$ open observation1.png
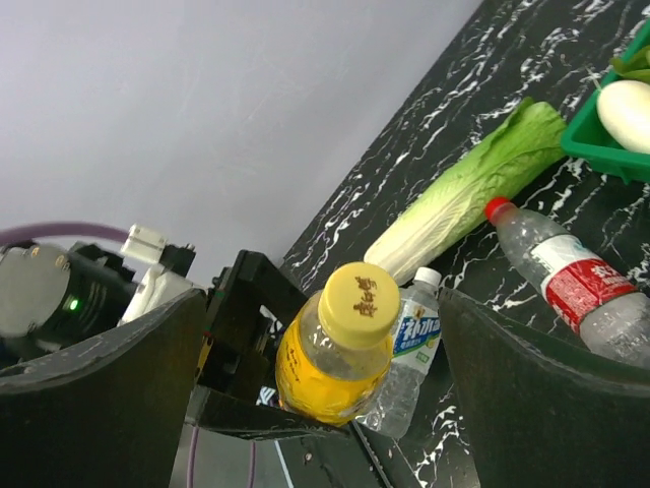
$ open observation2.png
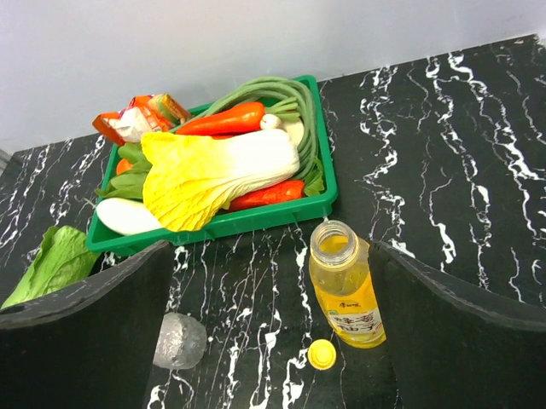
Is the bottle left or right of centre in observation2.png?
left

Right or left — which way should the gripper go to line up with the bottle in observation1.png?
right

